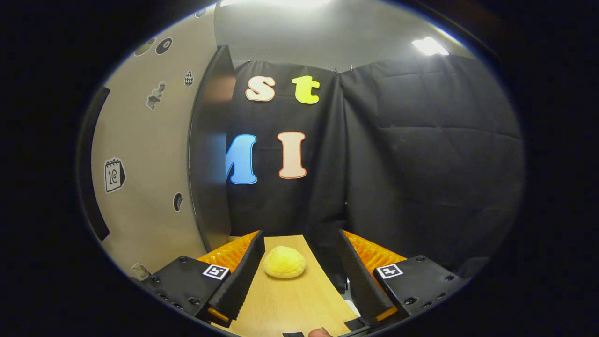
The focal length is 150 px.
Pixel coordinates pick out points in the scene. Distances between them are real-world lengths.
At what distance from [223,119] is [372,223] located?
0.91 metres

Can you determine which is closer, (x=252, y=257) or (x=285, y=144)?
(x=252, y=257)

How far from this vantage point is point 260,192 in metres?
0.74

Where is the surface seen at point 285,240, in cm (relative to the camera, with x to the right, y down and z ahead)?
(-8.4, 41.9, 72.8)

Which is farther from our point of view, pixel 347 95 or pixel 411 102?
pixel 347 95

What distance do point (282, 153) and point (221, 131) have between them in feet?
1.17

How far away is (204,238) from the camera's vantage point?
0.30 m

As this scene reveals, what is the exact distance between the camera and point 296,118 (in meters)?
0.79

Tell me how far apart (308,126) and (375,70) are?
0.60 metres

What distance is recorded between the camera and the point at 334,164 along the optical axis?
826mm

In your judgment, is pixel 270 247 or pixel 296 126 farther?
pixel 296 126

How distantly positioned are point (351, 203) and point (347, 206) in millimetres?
34

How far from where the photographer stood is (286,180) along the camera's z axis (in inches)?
30.40

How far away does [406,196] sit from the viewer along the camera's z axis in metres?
0.58

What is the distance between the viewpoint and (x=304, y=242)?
0.71m

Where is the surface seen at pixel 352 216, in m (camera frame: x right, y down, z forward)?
(0.302, 0.294, 0.799)

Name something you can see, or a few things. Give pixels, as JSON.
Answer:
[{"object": "wooden table", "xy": [290, 304]}]

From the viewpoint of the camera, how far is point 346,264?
0.10 m
